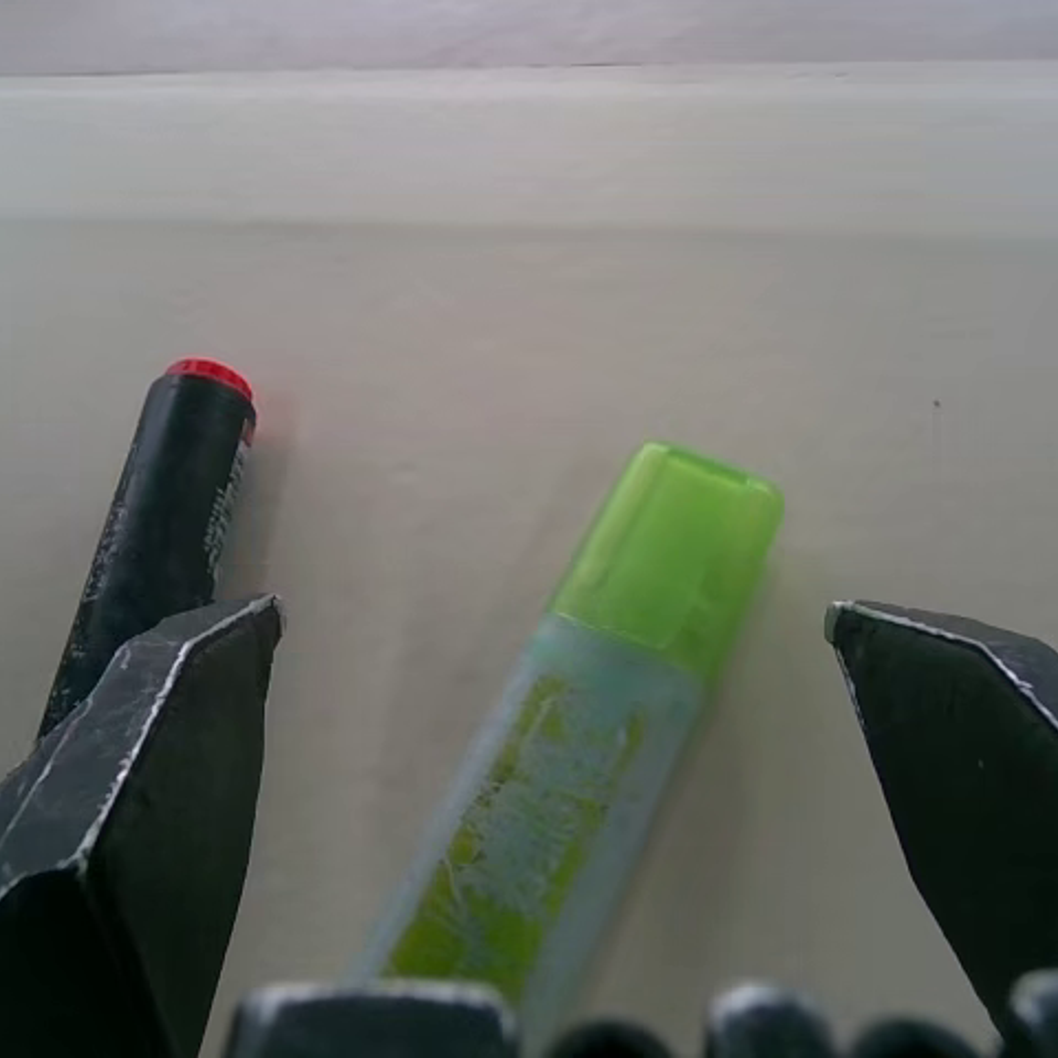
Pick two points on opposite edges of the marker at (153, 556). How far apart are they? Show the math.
Actual size ≈ 1.9 cm
Edges: (99, 539), (214, 575)
Size in the image = √((214 - 99)² + (575 - 539)²) = 121 px
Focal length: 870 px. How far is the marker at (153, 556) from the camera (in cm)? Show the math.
Distance = focal length · actual size / size in the image = 870 · 1.9 / 121 = 13.7 cm
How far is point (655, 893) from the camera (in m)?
0.112
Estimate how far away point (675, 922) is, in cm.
11.0
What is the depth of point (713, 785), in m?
0.118
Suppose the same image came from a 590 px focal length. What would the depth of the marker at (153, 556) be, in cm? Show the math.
Distance = focal length · actual size / size in the image = 590 · 1.9 / 121 = 9.3 cm
